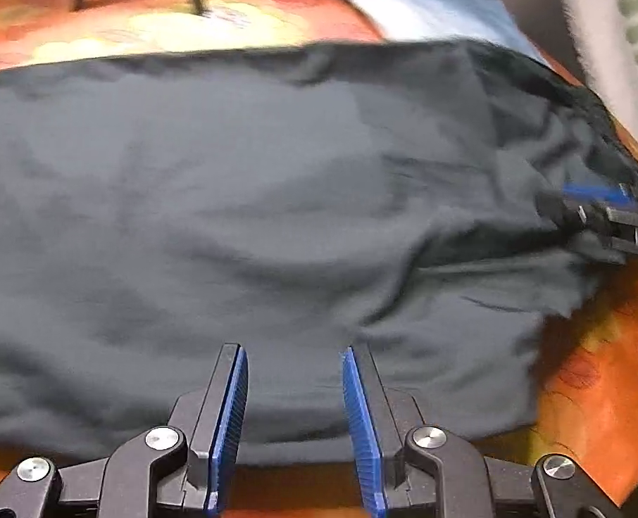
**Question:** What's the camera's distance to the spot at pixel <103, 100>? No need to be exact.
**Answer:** Roughly 0.24 meters.

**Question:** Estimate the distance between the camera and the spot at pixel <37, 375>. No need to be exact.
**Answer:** Roughly 0.14 meters.

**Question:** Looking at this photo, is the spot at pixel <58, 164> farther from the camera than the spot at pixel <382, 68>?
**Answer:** No.

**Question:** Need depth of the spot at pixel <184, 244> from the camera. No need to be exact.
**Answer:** Roughly 0.19 meters.

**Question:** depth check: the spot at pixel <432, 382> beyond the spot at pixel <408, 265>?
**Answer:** No.

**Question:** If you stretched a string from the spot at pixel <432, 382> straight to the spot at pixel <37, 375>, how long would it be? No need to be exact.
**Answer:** Roughly 0.16 meters.

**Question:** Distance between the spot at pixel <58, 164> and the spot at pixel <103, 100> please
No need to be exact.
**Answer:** Roughly 0.06 meters.

